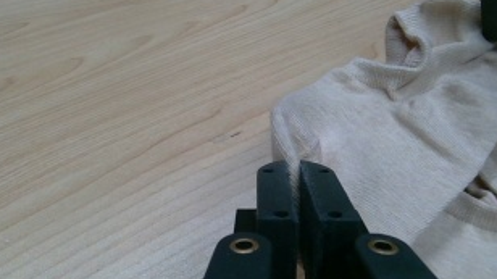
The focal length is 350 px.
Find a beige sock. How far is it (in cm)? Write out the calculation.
Pixel: (399, 121)
Edge pixels: (359, 59), (475, 175)
Size in the image = √((475 - 359)² + (175 - 59)²) = 164 px
Actual size ≈ 7.8 cm
Distance = focal length × actual size / size in the image = 350 × 7.8 / 164 = 16.6 cm
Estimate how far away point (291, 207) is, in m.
0.084
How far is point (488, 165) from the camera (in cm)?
17.9
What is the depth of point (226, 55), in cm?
24.3
